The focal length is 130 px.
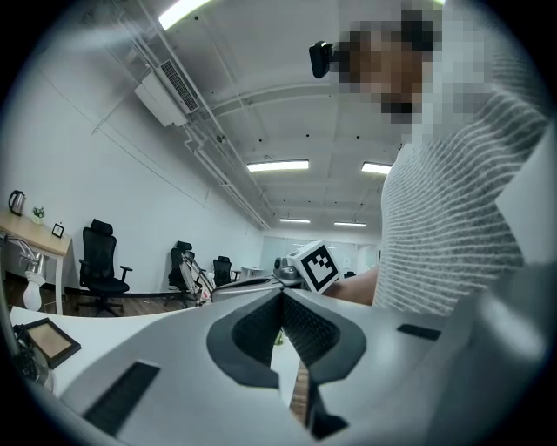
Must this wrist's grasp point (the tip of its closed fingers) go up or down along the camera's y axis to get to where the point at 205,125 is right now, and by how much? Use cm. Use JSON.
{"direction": "up", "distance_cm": 177.3}

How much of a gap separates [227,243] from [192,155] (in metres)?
2.492

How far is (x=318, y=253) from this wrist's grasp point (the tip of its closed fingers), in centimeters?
11.4

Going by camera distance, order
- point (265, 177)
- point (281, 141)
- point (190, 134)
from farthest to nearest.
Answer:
point (265, 177) > point (281, 141) > point (190, 134)

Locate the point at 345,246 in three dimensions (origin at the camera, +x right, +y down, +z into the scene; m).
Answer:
(2.588, 0.964, 4.723)

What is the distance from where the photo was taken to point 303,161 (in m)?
2.194

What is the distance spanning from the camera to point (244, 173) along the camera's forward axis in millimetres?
3814

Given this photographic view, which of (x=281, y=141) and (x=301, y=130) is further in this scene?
(x=281, y=141)

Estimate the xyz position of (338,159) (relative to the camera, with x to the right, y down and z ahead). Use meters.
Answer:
(1.458, -1.518, 2.865)

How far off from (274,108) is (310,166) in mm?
1704

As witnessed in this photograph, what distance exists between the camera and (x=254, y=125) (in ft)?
7.890

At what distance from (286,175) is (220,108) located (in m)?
2.396

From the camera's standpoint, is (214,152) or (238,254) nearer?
(214,152)

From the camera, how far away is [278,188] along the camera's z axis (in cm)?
449.1

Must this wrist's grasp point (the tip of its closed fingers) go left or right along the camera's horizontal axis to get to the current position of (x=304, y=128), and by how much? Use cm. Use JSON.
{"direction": "right", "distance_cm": 49.9}

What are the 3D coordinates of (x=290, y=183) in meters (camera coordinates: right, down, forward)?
(0.355, -1.236, 4.077)

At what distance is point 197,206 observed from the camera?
2660mm

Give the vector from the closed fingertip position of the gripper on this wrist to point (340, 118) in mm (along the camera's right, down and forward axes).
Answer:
(1128, -1959, 1813)

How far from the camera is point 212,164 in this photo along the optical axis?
7.821 ft

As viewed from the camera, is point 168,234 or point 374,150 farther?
point 374,150

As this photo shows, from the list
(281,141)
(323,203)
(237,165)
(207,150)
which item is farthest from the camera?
(323,203)

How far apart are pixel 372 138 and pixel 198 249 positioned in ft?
14.764

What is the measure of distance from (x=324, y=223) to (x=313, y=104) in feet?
14.335

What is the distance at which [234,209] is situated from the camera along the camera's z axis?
3.896 meters

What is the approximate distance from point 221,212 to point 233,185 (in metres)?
0.853

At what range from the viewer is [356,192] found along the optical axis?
3859 millimetres

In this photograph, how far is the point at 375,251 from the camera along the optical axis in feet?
14.101
